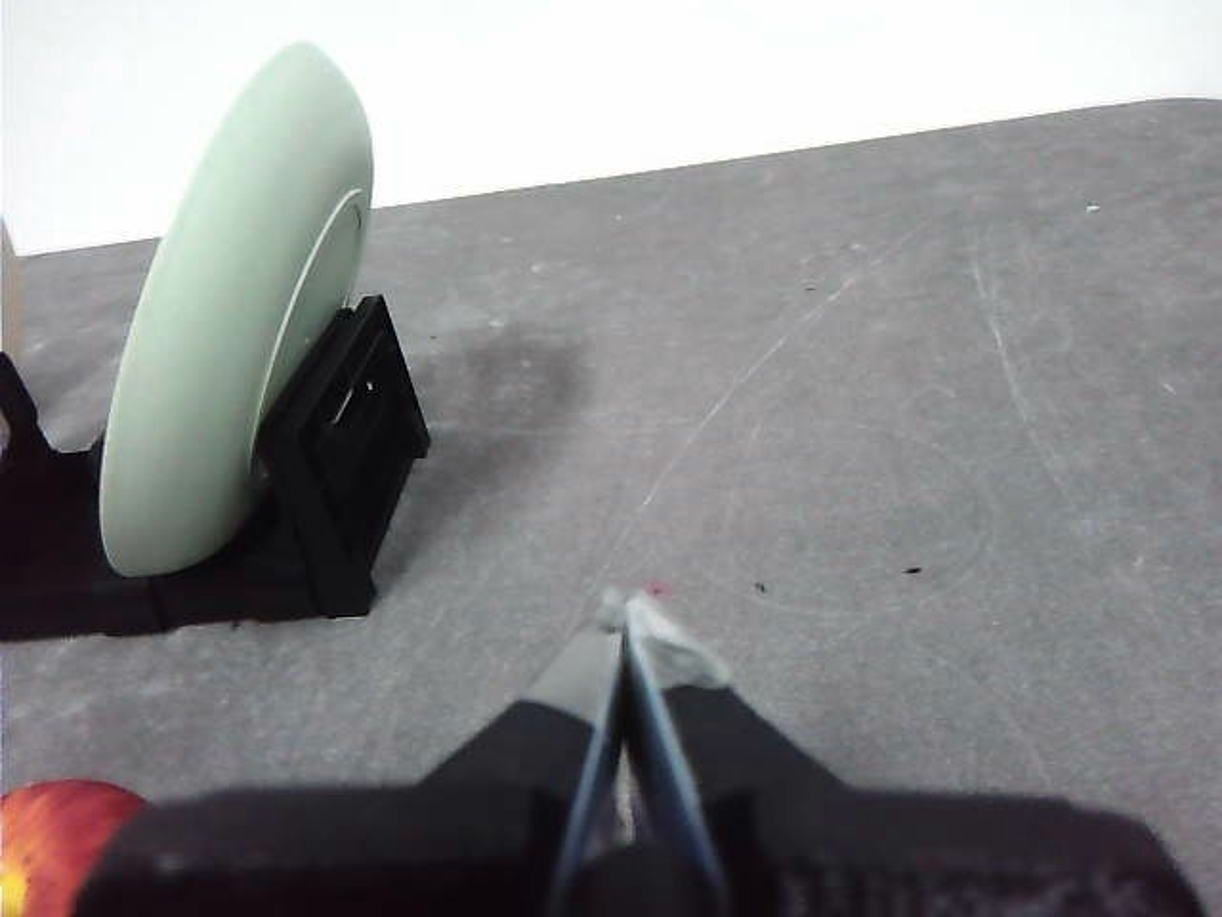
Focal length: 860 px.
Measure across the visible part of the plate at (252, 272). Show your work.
Actual span ≈ 16.2 cm
Edge pixels: (115, 568), (345, 81)
Span in the image = √((345 − 115)² + (568 − 81)²) = 539 px
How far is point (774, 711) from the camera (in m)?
0.259
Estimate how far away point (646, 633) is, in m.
0.116
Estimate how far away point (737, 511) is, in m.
0.341
